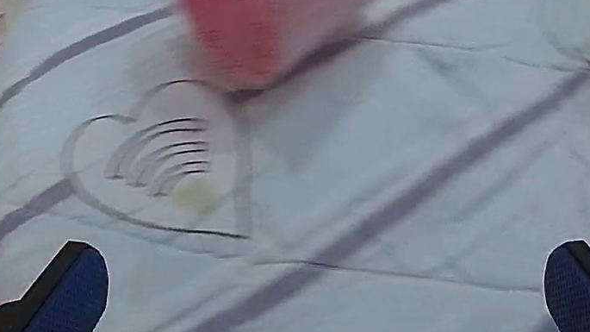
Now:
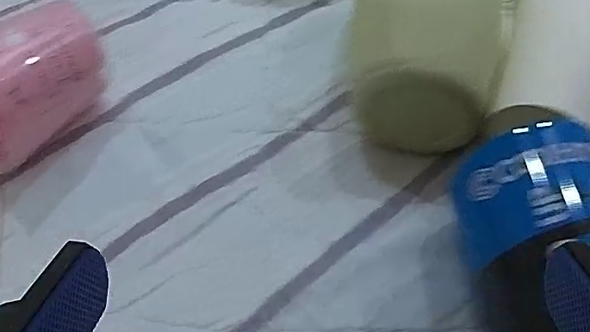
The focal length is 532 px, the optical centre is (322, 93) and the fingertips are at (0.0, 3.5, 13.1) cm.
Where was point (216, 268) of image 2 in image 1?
[544, 218]
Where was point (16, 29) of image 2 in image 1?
out of view
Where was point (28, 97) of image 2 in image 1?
out of view
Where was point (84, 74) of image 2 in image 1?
out of view
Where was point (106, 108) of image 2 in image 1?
[366, 23]
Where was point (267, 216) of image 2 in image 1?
[584, 160]
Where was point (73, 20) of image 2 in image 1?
out of view
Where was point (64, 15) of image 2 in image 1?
out of view
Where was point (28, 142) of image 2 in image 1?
[299, 48]
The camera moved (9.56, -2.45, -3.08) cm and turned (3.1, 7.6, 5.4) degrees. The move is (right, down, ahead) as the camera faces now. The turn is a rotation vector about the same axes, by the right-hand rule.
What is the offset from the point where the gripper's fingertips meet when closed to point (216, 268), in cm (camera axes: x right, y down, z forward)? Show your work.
Match in image 1: (544, 218)
Lens distortion: too large to triangulate
Depth by eye: about 19.6 cm
Right of the camera: about -4.1 cm
Down from the camera: about 6.8 cm
Offset = (right, down, depth) - fingertips = (-4.1, 6.8, 19.6) - (0.0, 3.5, 13.1) = (-4.1, 3.3, 6.5) cm
Would closing now pinch that exact spot? no
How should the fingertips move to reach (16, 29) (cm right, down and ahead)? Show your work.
Match in image 1: out of view, so can't triangulate
Depth by eye: about 20.5 cm
Right of the camera: about -13.4 cm
Down from the camera: about -2.8 cm
Offset = (right, down, depth) - fingertips = (-13.4, -2.8, 20.5) - (0.0, 3.5, 13.1) = (-13.4, -6.3, 7.4) cm
Would closing now pinch that exact spot? no
